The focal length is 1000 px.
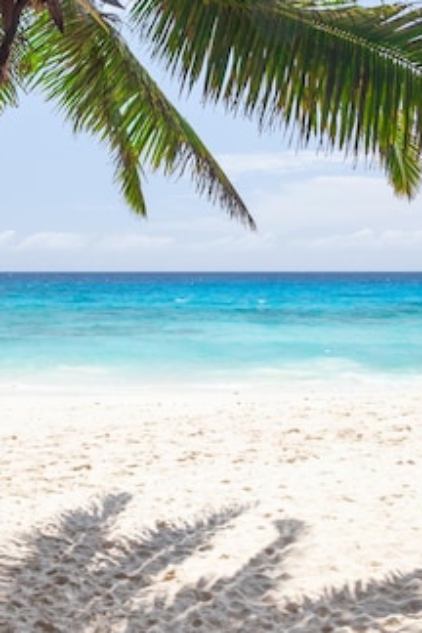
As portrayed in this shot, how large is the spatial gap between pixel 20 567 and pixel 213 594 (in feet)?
3.79

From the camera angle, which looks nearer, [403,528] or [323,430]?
[403,528]

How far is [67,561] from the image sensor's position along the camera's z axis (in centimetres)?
596

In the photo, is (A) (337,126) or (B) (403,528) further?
(B) (403,528)

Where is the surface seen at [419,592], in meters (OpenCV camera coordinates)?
(1.08, 1.44, 5.38)

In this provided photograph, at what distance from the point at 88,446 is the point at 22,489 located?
210cm

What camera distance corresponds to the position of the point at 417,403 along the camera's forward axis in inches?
537

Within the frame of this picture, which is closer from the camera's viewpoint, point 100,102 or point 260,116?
point 260,116

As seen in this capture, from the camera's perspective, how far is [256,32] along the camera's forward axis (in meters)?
5.16

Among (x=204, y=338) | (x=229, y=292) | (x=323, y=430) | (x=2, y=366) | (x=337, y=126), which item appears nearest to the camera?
(x=337, y=126)

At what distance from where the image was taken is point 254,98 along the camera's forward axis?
17.4ft

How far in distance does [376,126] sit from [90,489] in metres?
4.02

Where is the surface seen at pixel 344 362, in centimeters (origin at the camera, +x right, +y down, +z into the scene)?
(335, 113, 2543)

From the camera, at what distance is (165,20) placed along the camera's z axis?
5645mm

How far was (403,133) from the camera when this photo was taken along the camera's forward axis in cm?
505

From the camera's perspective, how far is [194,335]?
32152 mm

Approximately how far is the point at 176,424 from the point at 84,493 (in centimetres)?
388

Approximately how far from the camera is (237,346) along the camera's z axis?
94.7ft

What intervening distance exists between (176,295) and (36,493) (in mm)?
44754

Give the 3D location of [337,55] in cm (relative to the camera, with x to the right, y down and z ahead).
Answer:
(64, -131, 500)

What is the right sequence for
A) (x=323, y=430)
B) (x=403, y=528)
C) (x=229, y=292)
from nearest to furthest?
(x=403, y=528) < (x=323, y=430) < (x=229, y=292)

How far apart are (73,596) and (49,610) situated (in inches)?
9.4

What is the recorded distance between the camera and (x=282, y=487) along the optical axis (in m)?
7.79
